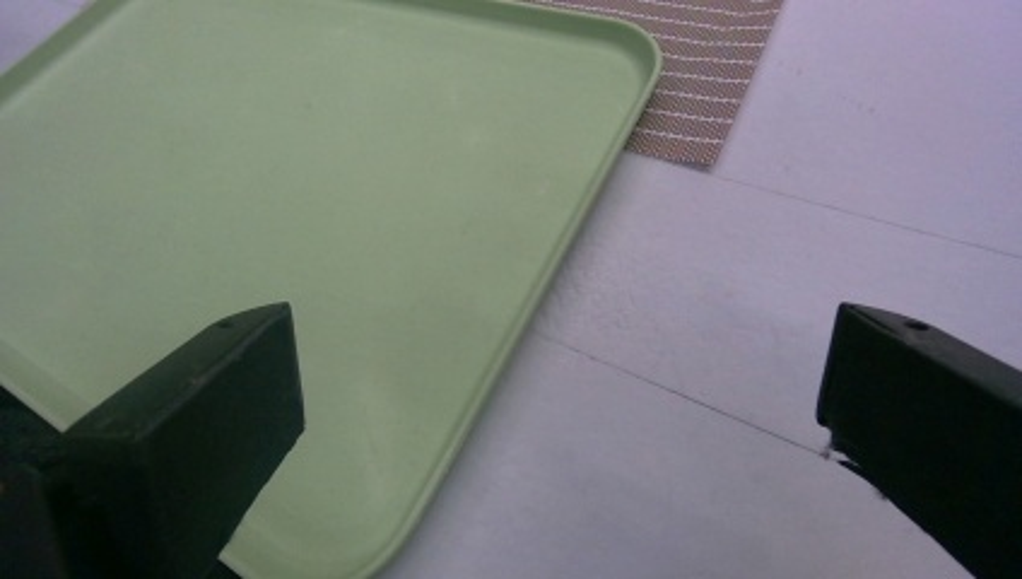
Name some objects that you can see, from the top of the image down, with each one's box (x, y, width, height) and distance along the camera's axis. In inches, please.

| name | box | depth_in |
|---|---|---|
| green tray | [0, 0, 660, 579] | 9.4 |
| brown woven placemat | [530, 0, 253, 166] | 9.8 |

